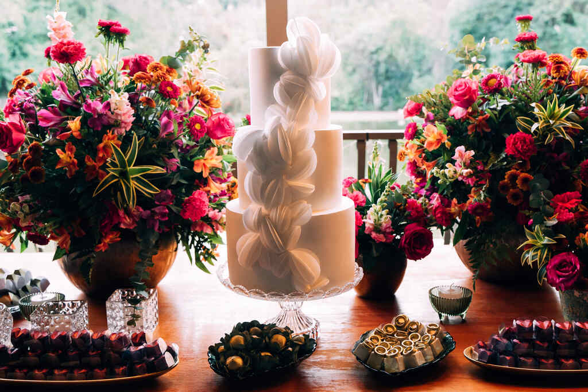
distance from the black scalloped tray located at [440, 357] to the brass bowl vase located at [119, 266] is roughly 0.70 metres
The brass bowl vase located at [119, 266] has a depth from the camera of 1.74 metres.
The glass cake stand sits 1.56 metres from the camera.
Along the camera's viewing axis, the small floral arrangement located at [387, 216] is 1.74 metres out.
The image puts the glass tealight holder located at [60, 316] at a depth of 1.58 metres.
